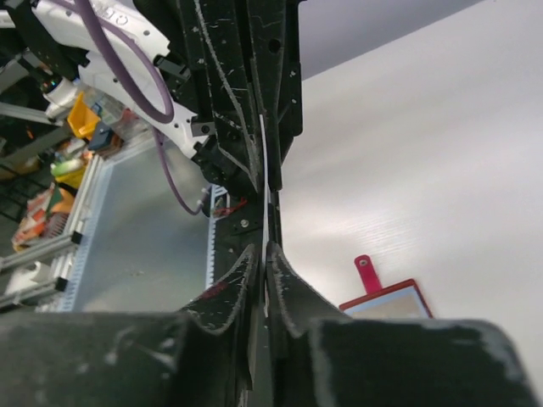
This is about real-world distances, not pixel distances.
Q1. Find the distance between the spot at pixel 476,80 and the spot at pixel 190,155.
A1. ~47.4 cm

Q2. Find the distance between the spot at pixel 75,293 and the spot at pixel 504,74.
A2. ~89.8 cm

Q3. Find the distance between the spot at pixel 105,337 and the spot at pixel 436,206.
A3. ~48.8 cm

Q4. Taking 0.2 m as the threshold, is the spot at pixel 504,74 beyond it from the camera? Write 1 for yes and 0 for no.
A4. 1

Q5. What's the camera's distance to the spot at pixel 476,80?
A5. The camera is 53.2 cm from the spot at pixel 476,80.

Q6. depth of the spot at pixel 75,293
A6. Approximately 70.3 cm.

